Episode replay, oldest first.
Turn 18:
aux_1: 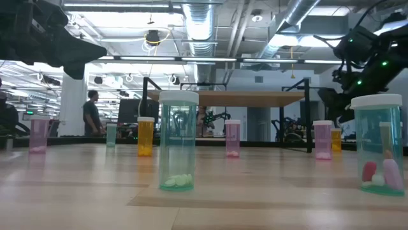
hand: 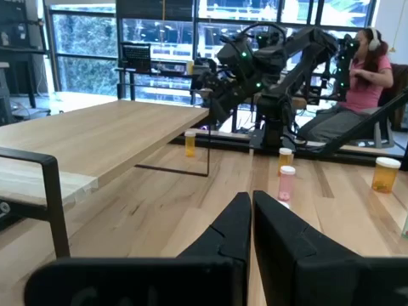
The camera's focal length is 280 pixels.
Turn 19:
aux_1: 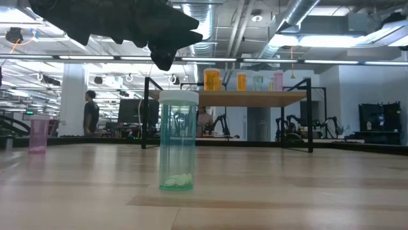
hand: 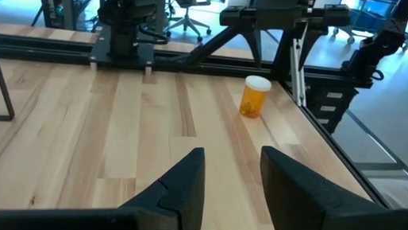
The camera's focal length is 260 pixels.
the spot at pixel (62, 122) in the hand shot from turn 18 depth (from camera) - 39.8 cm
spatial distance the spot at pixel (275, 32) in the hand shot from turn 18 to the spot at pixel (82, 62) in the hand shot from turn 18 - 431.0 cm
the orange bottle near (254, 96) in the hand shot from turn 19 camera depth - 44.4 cm
